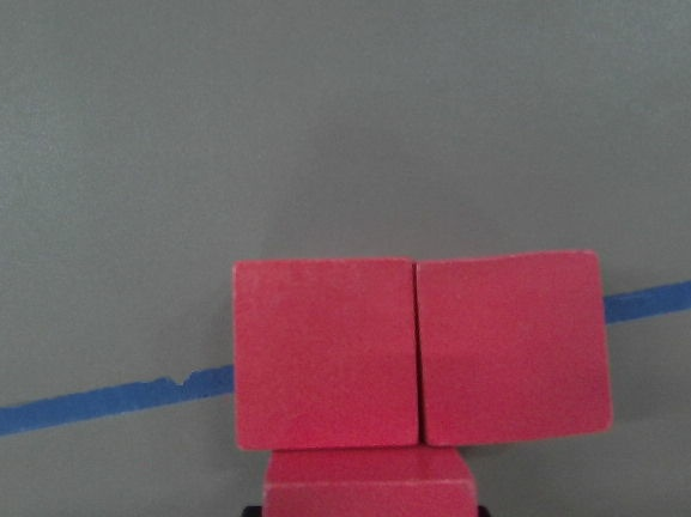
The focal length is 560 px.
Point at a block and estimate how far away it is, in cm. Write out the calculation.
Position in the image: (513, 324)
Endpoints: (504, 256), (519, 440)
Size in the image = √((519 - 504)² + (440 - 256)²) = 185 px
True size ≈ 4.9 cm
Depth = focal length · true size / size in the image = 560 · 4.9 / 185 = 14.8 cm
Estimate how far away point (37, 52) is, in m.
0.20
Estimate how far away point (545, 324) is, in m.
0.15
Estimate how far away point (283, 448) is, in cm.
14.8
